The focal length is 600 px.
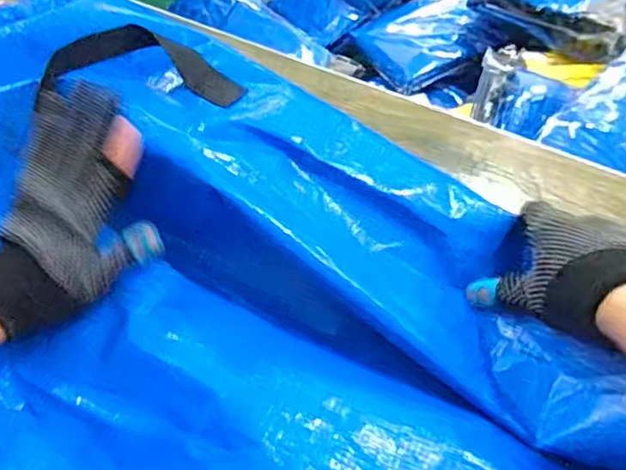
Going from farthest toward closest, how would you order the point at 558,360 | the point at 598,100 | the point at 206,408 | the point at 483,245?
the point at 598,100
the point at 483,245
the point at 558,360
the point at 206,408

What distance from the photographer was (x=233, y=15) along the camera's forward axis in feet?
3.639

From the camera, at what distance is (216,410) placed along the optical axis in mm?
368

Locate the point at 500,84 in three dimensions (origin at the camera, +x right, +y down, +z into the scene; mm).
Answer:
(233, -192, 811)

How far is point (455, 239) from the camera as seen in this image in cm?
46.1

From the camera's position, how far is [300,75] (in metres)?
0.564

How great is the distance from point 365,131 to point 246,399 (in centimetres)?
23.9

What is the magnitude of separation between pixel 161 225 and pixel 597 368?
0.951 ft

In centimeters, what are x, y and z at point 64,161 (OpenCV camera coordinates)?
(-17.7, -5.3, 40.5)

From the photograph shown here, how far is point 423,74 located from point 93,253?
0.784 metres

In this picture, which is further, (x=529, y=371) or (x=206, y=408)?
(x=529, y=371)

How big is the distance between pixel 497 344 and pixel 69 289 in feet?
0.961

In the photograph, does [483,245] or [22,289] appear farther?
[483,245]

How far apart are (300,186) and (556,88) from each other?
44.9 cm

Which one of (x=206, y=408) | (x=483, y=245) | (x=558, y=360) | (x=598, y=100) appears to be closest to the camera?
(x=206, y=408)

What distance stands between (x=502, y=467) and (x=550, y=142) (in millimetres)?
436

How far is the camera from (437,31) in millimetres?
1061

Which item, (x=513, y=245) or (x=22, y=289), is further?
(x=513, y=245)

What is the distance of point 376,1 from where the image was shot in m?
1.145

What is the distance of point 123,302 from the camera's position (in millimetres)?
397

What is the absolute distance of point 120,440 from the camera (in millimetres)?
368

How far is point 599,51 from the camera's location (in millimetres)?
891

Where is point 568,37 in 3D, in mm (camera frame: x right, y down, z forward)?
(358, -284, 925)
